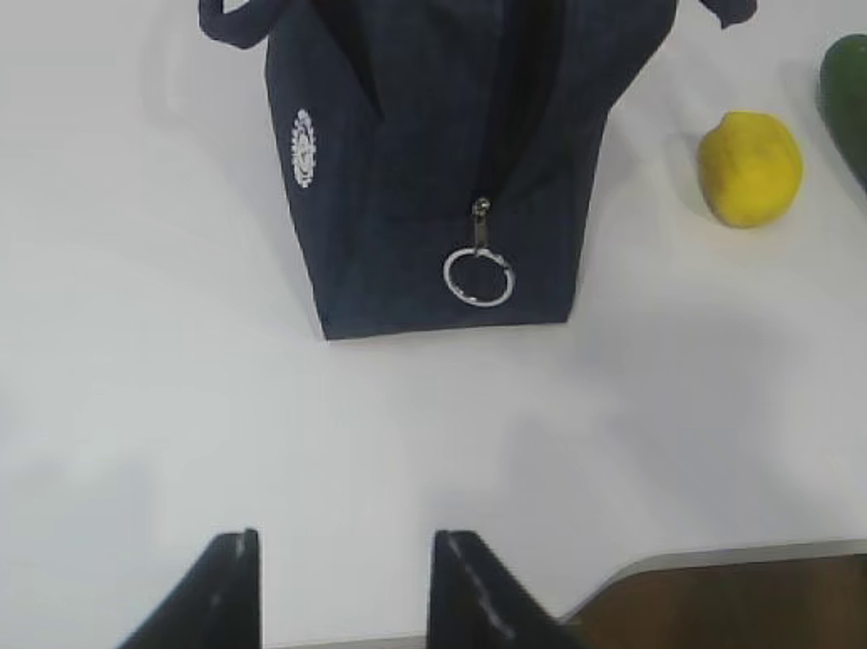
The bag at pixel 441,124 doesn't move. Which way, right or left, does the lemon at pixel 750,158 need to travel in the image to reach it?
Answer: left
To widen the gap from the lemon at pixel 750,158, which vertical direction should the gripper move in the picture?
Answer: down
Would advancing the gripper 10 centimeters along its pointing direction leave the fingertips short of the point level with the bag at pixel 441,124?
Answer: yes
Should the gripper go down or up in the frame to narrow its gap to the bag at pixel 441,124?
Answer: up
